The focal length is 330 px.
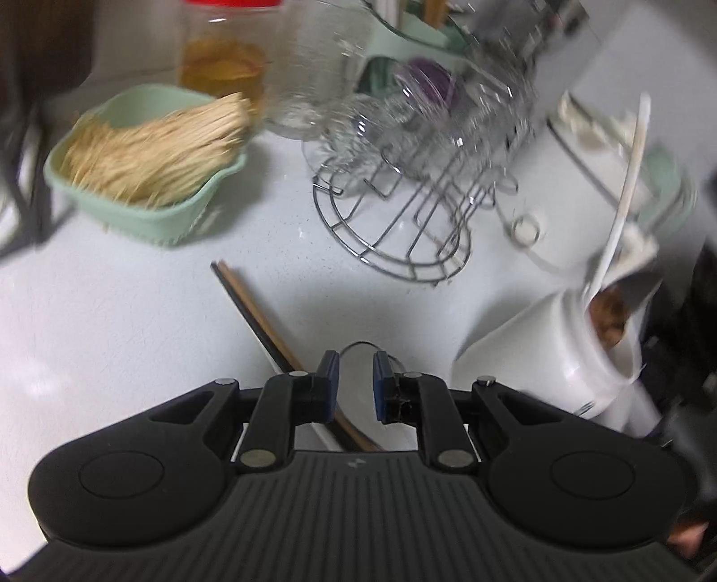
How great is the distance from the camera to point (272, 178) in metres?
0.298

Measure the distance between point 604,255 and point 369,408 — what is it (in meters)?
0.180

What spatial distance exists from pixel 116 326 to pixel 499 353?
25.3cm

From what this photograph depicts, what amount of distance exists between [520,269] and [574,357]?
23.5cm

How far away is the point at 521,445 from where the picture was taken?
6.1cm

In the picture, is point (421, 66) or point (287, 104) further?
point (287, 104)

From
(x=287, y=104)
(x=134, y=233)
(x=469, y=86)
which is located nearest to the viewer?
(x=134, y=233)

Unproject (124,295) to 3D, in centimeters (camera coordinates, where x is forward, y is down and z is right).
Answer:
(19.2, 0.9, -16.1)

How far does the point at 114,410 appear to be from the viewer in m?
0.154

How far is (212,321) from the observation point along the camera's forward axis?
0.690ft

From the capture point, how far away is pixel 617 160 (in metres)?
0.254

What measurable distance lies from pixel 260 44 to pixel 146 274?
21.8 cm

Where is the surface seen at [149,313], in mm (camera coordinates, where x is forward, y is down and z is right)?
(195, 20, -140)

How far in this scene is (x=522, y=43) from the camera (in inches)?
14.46

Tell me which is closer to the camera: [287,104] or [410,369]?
[410,369]

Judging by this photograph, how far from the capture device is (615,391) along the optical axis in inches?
5.63

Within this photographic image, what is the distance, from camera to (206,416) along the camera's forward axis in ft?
0.240

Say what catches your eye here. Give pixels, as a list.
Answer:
- wire glass rack (395, 233)
